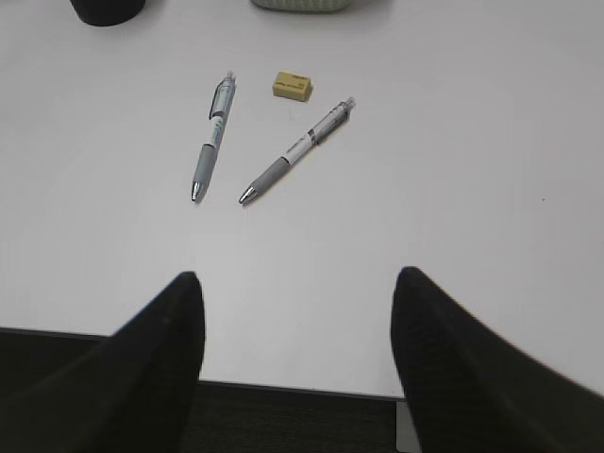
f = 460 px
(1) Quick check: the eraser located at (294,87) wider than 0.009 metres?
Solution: yes
